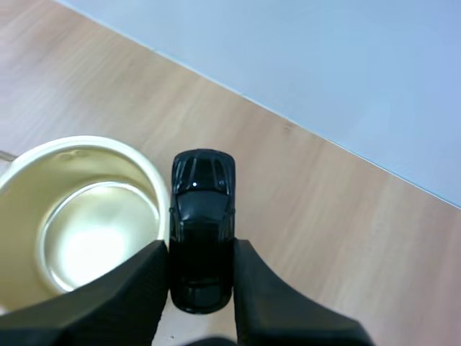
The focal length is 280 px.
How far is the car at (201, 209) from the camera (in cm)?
11.3
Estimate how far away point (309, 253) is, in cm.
29.2
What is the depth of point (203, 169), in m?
0.114
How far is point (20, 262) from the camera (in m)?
0.249
